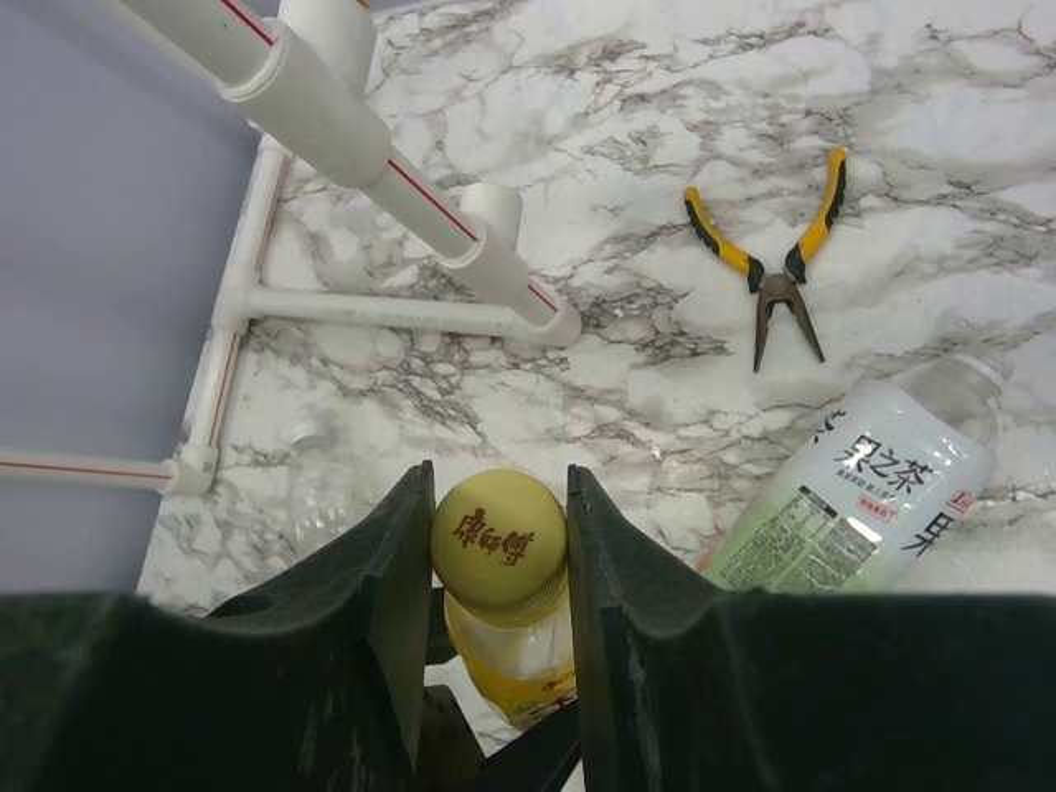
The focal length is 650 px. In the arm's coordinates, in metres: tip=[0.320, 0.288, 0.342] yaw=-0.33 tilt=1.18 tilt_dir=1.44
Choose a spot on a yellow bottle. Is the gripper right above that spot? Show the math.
Yellow bottle: pixel (500, 537)
Going straight down, the gripper lands at: (507, 485)
Gap right in the picture: about 0.005 m
Gap up in the picture: about -0.013 m
Picture right, in the arm's axes = (cos(yaw), sin(yaw)) = (cos(-0.33), sin(-0.33)) = (0.946, -0.324)
Picture up, in the arm's axes = (-sin(yaw), cos(yaw)) = (0.324, 0.946)
Move = gap right * picture right + gap up * picture up = 0.005 * (0.946, -0.324) + (-0.013) * (0.324, 0.946) = (0.001, -0.014) m
Goal = tip + move = (0.320, 0.288) + (0.001, -0.014) = (0.321, 0.274) m
Length of the move = sqrt(0.001^2 + (-0.014)^2) = 0.014 m
Lined up (within 0.02 m)? 0.014 < 0.02, so yes
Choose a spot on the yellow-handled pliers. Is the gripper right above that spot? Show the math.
Yellow-handled pliers: pixel (776, 289)
Going straight down, the gripper lands at: (507, 485)
Gap right in the picture: about 0.044 m
Gap up in the picture: about 0.167 m
Picture right, in the arm's axes = (cos(yaw), sin(yaw)) = (cos(-0.33), sin(-0.33)) = (0.946, -0.324)
Picture up, in the arm's axes = (-sin(yaw), cos(yaw)) = (0.324, 0.946)
Move = gap right * picture right + gap up * picture up = 0.044 * (0.946, -0.324) + 0.167 * (0.324, 0.946) = (0.096, 0.144) m
Goal = tip + move = (0.320, 0.288) + (0.096, 0.144) = (0.416, 0.432) m
Length of the move = sqrt(0.096^2 + 0.144^2) = 0.173 m
Lined up (within 0.02 m)? 0.173 >= 0.02, so no
